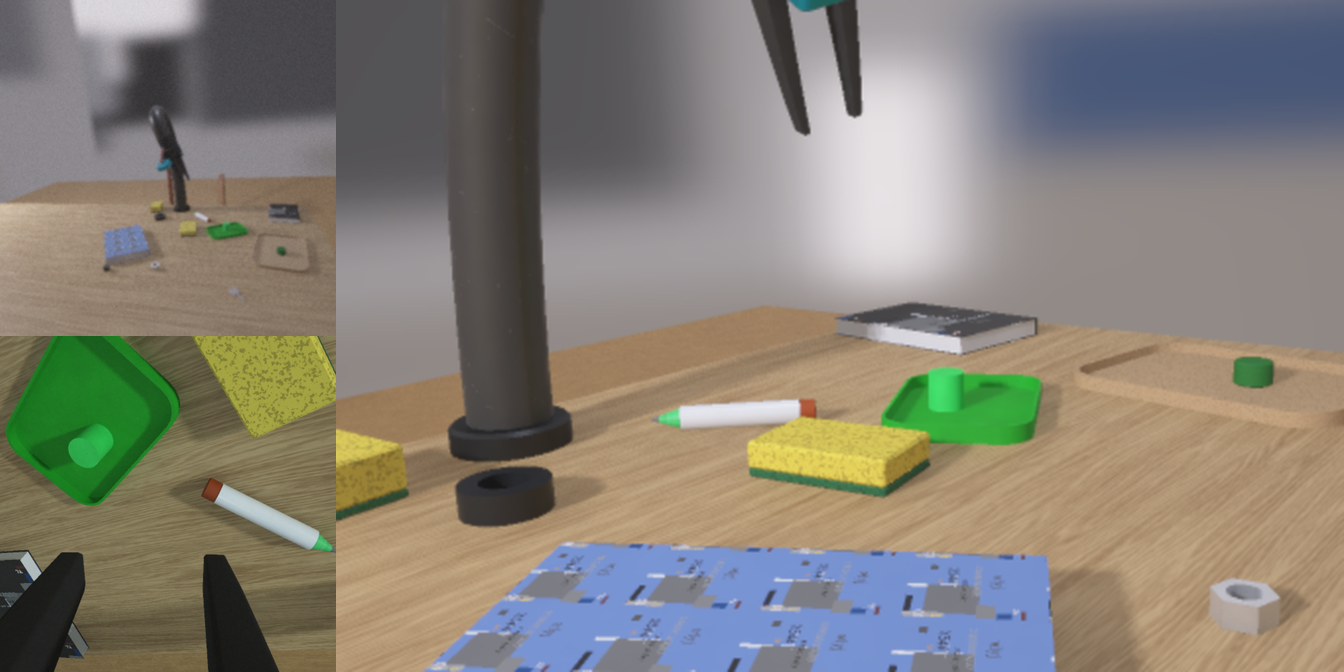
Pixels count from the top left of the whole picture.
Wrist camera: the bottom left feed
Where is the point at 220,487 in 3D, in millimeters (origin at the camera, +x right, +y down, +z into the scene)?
(45, -14, 344)

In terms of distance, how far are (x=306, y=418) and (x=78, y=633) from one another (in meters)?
0.430

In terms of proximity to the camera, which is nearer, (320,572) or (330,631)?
(320,572)

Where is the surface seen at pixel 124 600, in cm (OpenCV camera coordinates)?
(-5.3, 11.8, 49.6)

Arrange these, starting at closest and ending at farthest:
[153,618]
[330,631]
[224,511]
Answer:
[224,511] < [330,631] < [153,618]

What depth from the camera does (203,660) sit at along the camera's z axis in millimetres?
2140

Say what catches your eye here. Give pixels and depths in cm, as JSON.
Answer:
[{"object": "sponge", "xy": [272, 377], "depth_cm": 26.8}, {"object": "cylinder", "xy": [90, 445], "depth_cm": 33.7}, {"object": "tray", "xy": [87, 397], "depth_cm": 34.7}, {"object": "book", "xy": [5, 585], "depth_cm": 52.4}, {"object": "marker", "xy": [265, 516], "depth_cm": 34.2}]

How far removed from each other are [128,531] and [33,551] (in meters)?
0.143

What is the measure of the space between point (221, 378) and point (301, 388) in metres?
0.054

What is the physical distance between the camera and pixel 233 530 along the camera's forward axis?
382 mm

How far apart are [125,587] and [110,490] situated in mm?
148

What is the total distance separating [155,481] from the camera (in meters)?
0.379

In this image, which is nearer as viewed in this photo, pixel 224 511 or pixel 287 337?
pixel 287 337

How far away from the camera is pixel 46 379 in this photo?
34.9 centimetres

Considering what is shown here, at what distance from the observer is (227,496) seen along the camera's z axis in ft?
1.125

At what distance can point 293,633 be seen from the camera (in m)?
0.438

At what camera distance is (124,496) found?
0.401 meters

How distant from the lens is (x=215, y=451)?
1.118ft
